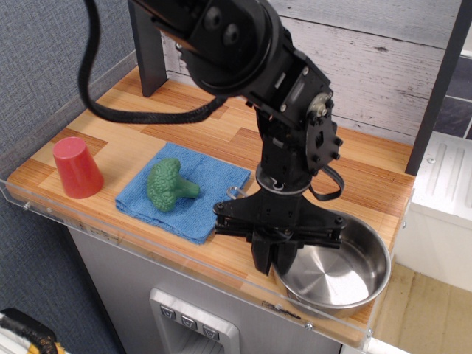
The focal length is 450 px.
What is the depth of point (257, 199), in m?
0.36
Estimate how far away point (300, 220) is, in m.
0.34
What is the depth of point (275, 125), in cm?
30.1
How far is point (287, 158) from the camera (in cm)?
29.0
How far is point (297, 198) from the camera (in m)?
0.32
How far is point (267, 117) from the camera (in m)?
0.30
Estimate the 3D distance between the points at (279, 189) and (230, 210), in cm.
6.0
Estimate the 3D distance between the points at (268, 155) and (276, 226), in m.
0.06
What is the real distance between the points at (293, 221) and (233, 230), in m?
0.05
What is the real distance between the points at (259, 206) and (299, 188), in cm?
5.6
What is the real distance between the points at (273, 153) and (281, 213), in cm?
5.5
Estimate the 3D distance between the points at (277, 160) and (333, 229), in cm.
8.2
